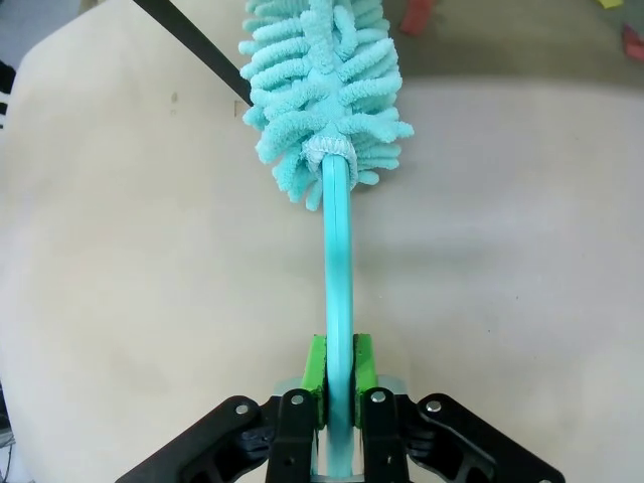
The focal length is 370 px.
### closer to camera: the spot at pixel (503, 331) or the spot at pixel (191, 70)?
the spot at pixel (503, 331)

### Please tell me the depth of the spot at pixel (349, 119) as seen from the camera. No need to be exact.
13 cm

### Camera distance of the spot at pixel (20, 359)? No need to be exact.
35 cm

